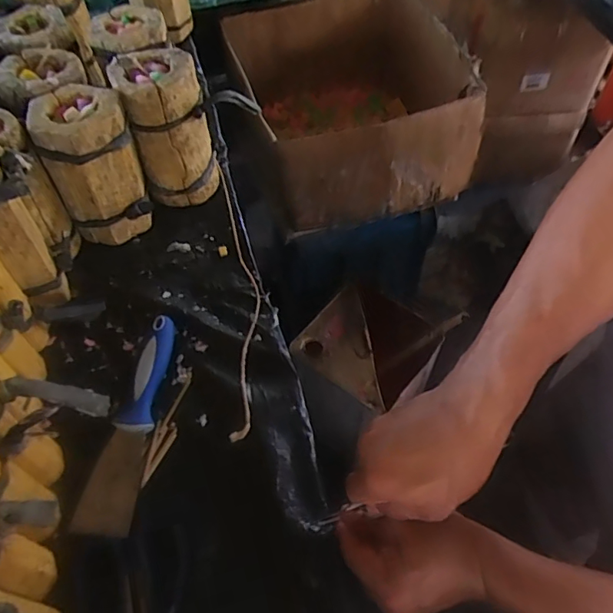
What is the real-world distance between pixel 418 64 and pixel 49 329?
2.851 ft

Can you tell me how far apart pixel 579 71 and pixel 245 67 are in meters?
1.034

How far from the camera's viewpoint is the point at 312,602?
1.295 ft

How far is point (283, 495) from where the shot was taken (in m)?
0.436

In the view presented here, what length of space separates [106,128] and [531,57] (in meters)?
1.307

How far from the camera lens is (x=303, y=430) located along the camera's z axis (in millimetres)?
476

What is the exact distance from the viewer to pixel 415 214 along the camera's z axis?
3.314 feet

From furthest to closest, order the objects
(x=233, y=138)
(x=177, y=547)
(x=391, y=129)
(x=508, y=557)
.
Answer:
(x=233, y=138), (x=391, y=129), (x=177, y=547), (x=508, y=557)

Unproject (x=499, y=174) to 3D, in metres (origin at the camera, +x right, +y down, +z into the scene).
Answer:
(0.629, -0.429, 1.668)

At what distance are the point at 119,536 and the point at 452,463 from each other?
272 mm

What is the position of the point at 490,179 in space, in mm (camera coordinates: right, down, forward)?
(599, -414, 1670)

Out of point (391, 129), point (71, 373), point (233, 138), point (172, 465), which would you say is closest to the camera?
point (172, 465)

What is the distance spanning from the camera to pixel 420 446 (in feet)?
1.174

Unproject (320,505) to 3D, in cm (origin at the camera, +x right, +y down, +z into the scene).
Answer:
(1.2, 17.1, 43.8)

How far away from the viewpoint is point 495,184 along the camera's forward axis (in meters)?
1.684

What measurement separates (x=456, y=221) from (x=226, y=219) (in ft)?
4.032

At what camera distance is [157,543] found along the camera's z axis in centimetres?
41.3

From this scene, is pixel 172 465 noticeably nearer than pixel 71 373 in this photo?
Yes

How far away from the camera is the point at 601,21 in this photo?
1.071m

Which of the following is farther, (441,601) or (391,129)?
(391,129)

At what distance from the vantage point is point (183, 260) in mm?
599

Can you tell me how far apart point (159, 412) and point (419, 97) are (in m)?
0.883
